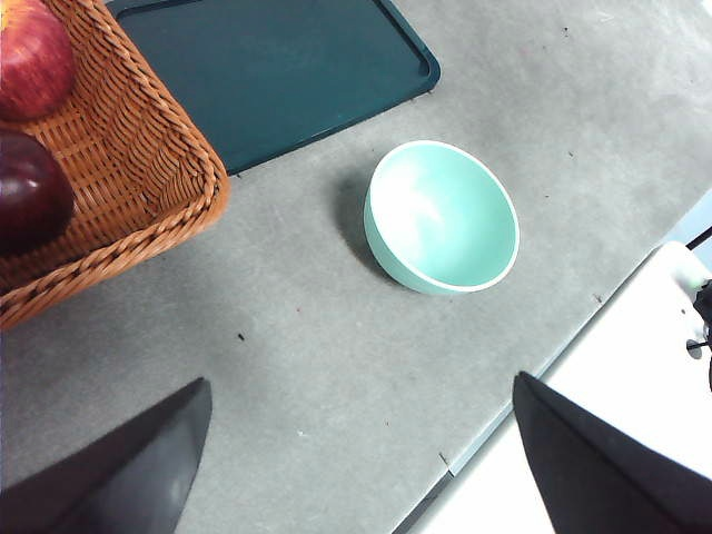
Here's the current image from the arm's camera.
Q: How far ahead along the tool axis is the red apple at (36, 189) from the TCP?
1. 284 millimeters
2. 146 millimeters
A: 2. 146 millimeters
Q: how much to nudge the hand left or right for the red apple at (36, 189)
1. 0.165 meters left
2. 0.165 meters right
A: 1. 0.165 meters left
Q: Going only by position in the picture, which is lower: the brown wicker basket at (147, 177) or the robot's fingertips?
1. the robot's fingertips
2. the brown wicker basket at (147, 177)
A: 1. the robot's fingertips
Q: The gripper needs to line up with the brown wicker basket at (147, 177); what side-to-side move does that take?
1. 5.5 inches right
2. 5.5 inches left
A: 2. 5.5 inches left
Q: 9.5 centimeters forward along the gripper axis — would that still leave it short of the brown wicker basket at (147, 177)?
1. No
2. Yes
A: 2. Yes
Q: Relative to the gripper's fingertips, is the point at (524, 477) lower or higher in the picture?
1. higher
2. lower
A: 2. lower
